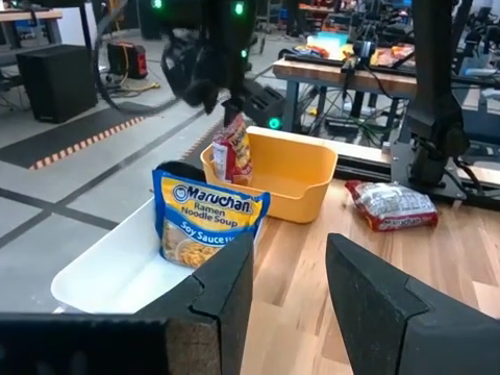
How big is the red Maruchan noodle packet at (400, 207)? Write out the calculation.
Real size ≈ 12.0 cm
Endpoints: (356, 204), (436, 211)
Apparent size = √((436 - 356)² + (211 - 204)²) = 80 px
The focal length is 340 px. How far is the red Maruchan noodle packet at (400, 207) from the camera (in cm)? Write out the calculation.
Distance = focal length · real size / apparent size = 340 · 12.0 / 80 = 51.0 cm
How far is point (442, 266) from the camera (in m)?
0.460
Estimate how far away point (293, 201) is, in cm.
47.8
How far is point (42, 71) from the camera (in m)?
2.731
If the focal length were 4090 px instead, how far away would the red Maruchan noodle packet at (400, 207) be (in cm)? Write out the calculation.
Distance = focal length · real size / apparent size = 4090 · 12.0 / 80 = 613.5 cm
